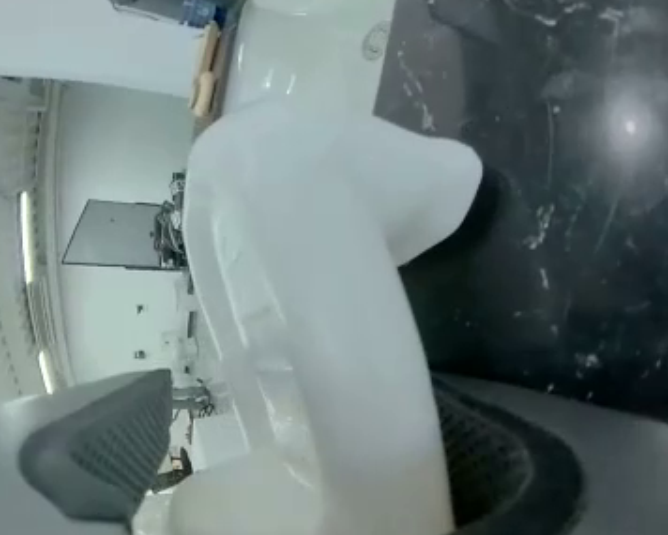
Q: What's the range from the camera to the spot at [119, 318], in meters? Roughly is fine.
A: Roughly 4.62 meters.
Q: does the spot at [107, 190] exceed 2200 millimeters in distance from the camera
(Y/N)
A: Y.
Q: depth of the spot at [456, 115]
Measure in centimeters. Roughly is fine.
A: The spot at [456, 115] sits about 10 centimeters away.
